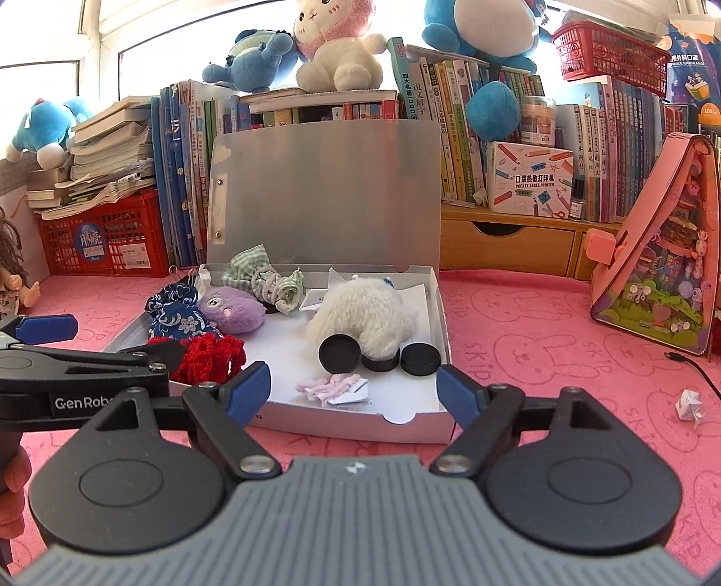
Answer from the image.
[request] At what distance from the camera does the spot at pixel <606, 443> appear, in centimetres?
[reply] Roughly 5.2 centimetres from the viewpoint.
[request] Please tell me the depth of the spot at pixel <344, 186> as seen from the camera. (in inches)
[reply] About 16.1 inches from the camera.
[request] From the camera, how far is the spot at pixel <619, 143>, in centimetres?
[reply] Depth: 35.4 centimetres.
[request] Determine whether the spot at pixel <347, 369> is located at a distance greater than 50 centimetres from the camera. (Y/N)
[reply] N.
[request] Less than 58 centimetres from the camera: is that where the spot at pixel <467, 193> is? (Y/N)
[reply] Y.
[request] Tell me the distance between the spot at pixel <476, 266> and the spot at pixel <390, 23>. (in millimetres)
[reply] Just about 420 millimetres.
